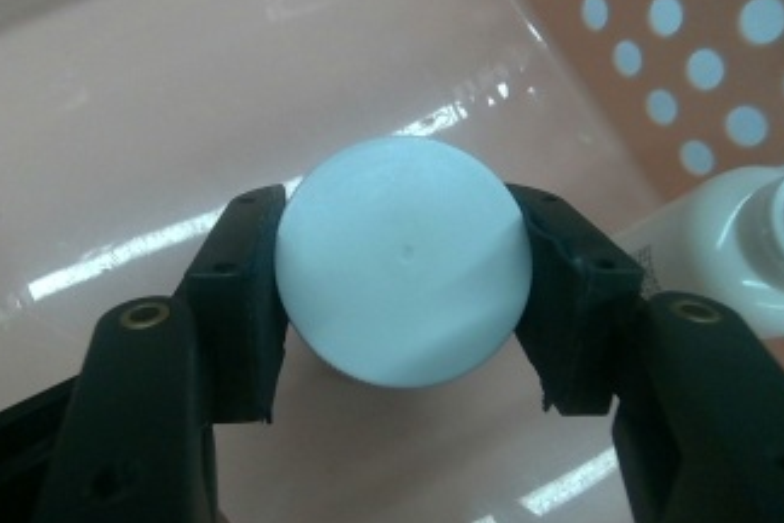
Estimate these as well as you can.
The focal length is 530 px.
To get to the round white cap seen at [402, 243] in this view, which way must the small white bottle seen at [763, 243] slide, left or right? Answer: left
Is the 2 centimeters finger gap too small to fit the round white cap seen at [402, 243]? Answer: Yes
